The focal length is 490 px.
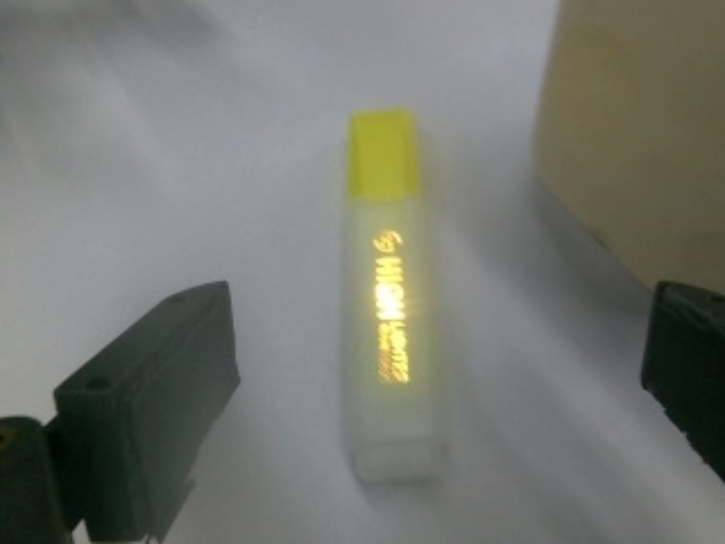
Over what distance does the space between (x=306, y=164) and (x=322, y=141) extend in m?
0.012

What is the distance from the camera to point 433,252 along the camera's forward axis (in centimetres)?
15.6

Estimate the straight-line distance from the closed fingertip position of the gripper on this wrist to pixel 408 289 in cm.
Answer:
2.4

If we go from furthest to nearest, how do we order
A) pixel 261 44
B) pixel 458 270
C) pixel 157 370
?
pixel 261 44
pixel 458 270
pixel 157 370

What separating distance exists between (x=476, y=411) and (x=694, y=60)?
0.093 m

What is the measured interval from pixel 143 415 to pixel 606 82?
0.113 m

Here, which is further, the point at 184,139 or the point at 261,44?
the point at 261,44

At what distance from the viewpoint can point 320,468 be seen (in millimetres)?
129

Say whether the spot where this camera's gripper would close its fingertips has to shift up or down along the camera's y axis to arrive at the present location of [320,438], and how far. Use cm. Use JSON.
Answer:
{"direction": "down", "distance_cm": 3.6}

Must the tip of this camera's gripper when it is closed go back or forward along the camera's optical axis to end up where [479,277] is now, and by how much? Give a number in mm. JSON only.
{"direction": "forward", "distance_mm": 38}

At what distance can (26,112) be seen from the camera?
218 mm

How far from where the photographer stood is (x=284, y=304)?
0.154 meters

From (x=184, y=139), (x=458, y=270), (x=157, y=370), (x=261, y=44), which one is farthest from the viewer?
(x=261, y=44)

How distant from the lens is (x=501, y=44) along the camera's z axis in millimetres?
201

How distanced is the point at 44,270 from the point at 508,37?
0.651 ft

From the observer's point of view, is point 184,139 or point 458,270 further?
point 184,139

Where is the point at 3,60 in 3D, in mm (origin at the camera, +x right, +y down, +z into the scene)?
(-167, -99, 239)

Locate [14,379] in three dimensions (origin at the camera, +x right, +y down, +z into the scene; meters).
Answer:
(-0.105, 0.033, 0.155)

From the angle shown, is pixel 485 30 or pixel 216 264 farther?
pixel 485 30

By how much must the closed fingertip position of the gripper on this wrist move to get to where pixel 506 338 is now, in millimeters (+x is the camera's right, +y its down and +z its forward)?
(25, 11, 27)

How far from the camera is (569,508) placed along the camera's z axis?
0.116 metres

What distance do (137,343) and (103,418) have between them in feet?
0.047

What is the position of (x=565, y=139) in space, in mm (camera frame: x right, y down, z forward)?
(56, -37, 132)

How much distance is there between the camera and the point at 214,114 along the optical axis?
202mm

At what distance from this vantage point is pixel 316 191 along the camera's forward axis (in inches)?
6.90

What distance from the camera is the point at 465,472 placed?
0.405 ft
